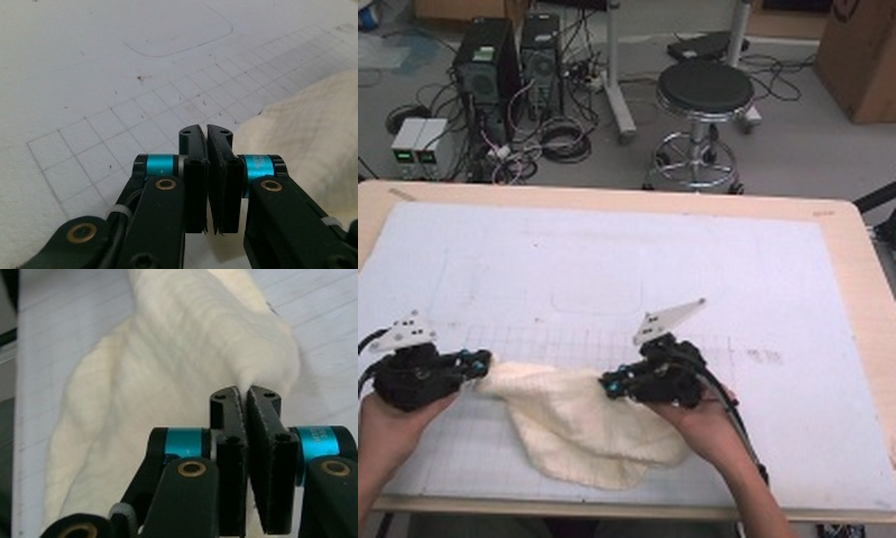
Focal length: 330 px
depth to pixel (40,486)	0.19 meters
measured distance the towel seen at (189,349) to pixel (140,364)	0.03 meters
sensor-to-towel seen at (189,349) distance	0.16 meters
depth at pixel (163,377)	0.17 meters
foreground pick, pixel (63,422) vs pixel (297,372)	pixel (297,372)
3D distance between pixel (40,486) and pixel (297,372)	0.15 meters
